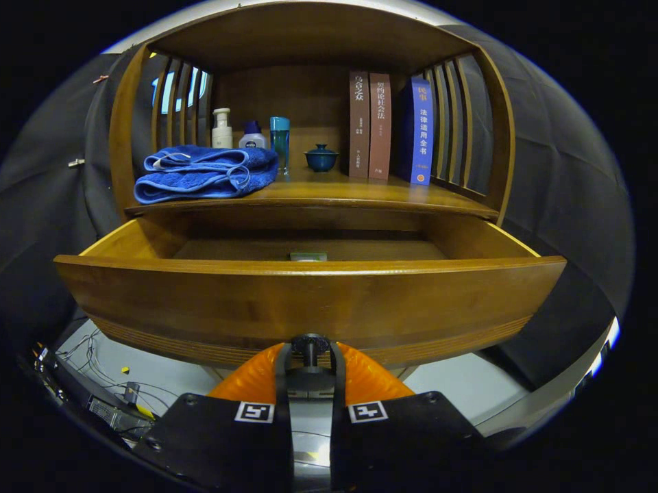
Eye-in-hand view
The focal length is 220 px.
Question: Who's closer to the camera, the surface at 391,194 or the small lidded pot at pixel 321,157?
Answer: surface at 391,194

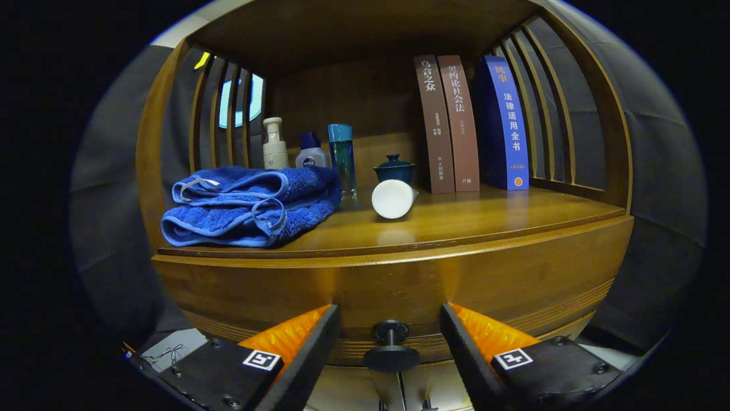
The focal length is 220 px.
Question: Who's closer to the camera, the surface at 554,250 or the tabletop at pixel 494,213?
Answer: surface at 554,250

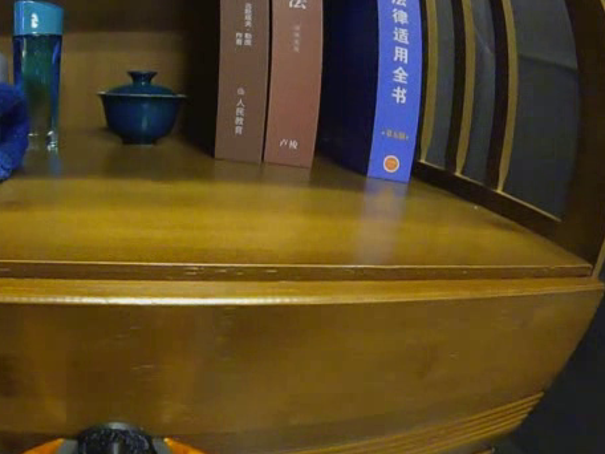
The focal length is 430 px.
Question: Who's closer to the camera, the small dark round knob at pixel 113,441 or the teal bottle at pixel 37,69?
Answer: small dark round knob

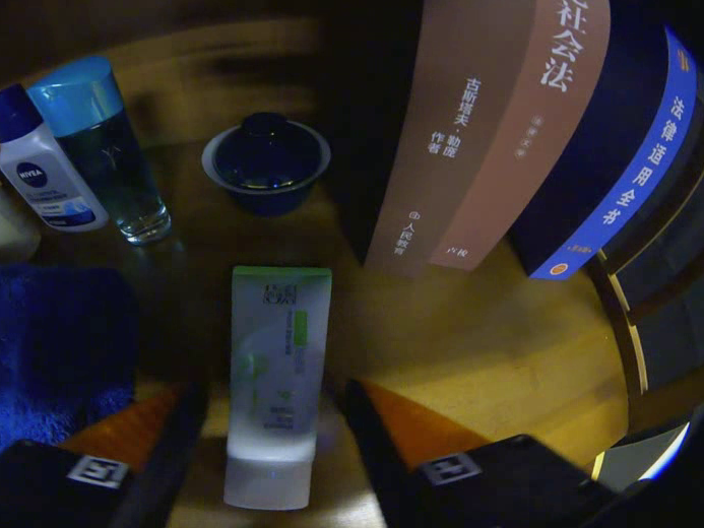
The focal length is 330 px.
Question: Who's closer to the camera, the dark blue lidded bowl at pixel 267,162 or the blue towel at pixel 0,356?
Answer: blue towel

